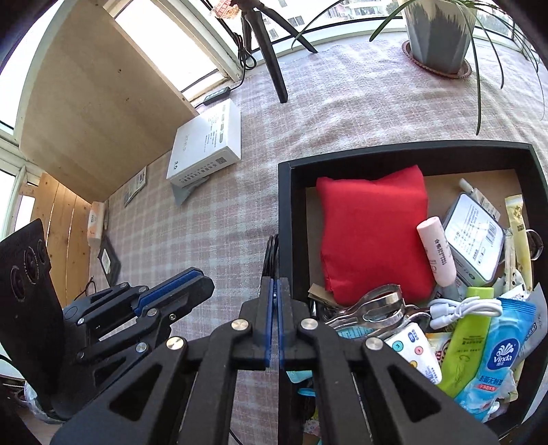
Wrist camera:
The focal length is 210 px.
When you look at this picture and think about how far things are from the camera, which would you say is nearer, the lip balm at column 437, row 255 or the box wall at column 286, row 219?
(A) the lip balm
(B) the box wall
(A) the lip balm
In this picture, how far from the camera is the spot at pixel column 380, row 96?
(A) 20.6 centimetres
(B) 7.2 centimetres
(C) 12.2 centimetres
(A) 20.6 centimetres
Tell which is farther away: the spot at pixel column 310, row 172 or the spot at pixel column 341, row 292.
(A) the spot at pixel column 310, row 172
(B) the spot at pixel column 341, row 292
(A) the spot at pixel column 310, row 172
how far past the spot at pixel column 312, row 278 is the spot at pixel column 250, row 228, depth-wise
(A) 4.9 centimetres
(B) 2.3 centimetres
(A) 4.9 centimetres
